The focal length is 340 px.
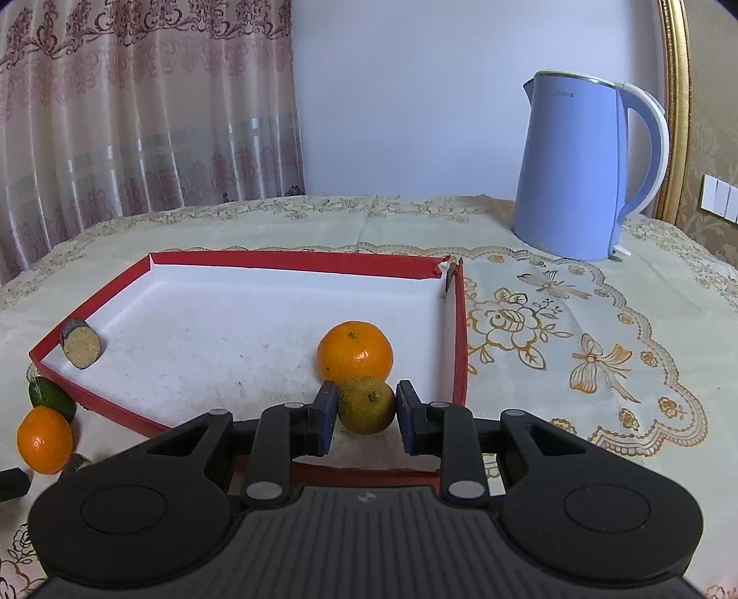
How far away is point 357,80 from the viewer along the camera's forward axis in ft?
3.221

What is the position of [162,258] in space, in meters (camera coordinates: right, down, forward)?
(-0.218, -0.051, 0.323)

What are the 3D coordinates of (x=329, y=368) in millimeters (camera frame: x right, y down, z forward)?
(-20, 34, 186)

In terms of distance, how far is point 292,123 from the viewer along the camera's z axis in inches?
46.15

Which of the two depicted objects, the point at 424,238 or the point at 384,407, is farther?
the point at 424,238

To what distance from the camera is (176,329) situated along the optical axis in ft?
0.845

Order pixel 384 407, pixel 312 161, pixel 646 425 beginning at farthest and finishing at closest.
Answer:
pixel 312 161, pixel 646 425, pixel 384 407

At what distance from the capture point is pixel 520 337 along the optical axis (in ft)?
0.793

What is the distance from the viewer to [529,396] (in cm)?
19.2

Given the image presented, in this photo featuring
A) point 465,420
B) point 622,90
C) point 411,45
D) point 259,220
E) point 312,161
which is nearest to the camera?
point 465,420

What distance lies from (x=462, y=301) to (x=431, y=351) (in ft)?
0.130

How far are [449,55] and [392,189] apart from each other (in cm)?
50.1

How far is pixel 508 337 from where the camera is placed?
0.242m

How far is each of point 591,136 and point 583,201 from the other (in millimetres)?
79

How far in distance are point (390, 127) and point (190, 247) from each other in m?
0.846

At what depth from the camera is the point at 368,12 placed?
2.713 ft

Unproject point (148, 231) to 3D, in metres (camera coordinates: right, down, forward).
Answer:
(-0.375, -0.130, 0.502)

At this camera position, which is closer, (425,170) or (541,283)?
(541,283)

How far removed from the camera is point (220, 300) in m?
0.293

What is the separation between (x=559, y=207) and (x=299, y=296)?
0.311 metres

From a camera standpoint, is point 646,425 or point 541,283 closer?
point 646,425

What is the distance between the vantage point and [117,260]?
409 millimetres

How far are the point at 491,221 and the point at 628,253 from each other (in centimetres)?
20.2
